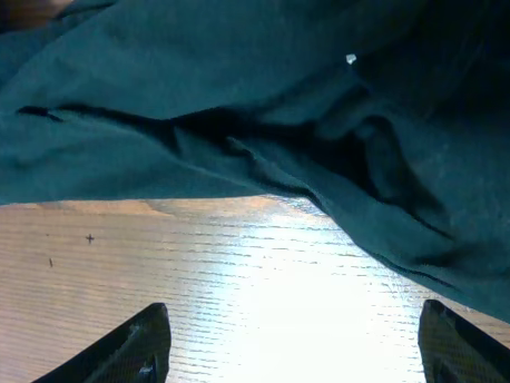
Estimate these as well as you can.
**what is distance of the bluer garment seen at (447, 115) to the camera
Use centimeters.**
Approximately 16.0 centimetres.

**For the bluer garment, what's the left/right correction for the gripper (centimeters)?**
For the bluer garment: 6.8 centimetres right.

